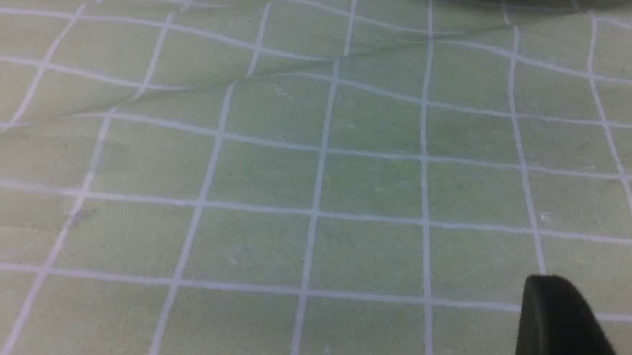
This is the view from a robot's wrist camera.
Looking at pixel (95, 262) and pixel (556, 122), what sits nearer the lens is pixel (95, 262).
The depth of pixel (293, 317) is 0.242 m.
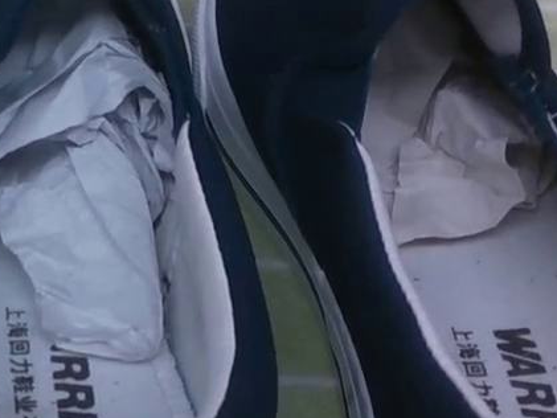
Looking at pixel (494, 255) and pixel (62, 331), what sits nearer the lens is pixel (62, 331).
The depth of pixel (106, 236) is 0.262 m.
